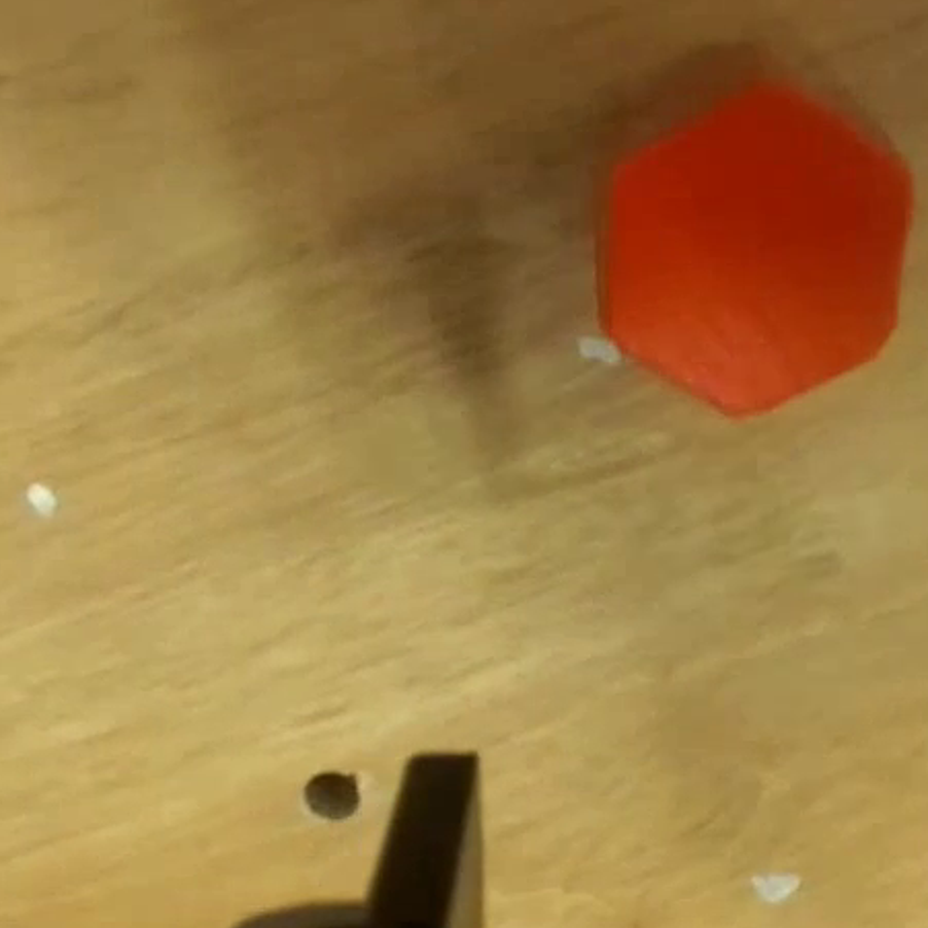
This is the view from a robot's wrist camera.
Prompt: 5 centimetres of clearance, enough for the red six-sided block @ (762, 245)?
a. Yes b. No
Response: a. Yes

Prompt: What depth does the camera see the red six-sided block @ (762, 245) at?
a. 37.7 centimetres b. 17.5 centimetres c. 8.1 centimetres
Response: b. 17.5 centimetres

